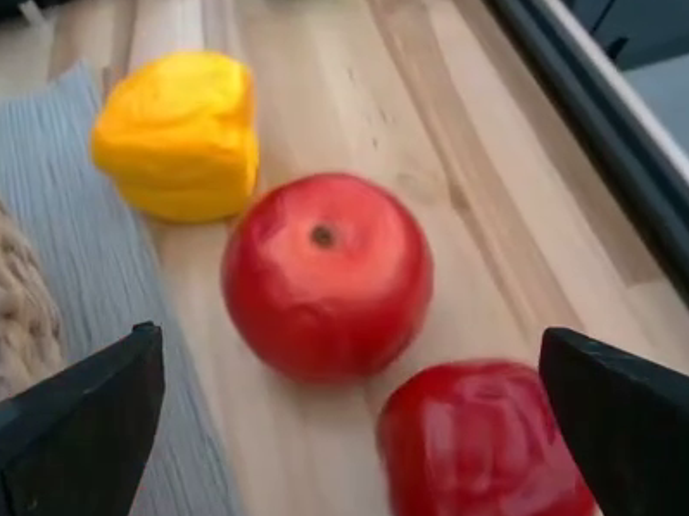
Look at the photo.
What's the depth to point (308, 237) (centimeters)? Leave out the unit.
18.4
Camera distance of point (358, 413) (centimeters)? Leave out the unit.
21.7
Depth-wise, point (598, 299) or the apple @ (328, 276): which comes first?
apple @ (328, 276)
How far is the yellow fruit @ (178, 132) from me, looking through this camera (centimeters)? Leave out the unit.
24.0
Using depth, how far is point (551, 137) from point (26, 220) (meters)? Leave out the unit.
0.280
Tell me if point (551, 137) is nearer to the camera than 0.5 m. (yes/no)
yes
